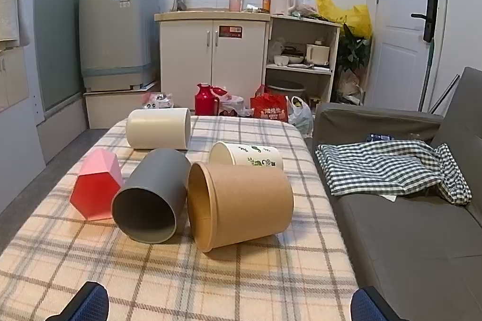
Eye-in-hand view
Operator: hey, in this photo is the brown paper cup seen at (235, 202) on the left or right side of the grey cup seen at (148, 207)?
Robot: Right.
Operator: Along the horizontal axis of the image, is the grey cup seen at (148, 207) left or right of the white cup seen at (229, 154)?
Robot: Left.
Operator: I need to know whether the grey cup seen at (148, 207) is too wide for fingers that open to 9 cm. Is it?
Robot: No.
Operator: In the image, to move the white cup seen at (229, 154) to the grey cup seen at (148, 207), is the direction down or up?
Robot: Down.
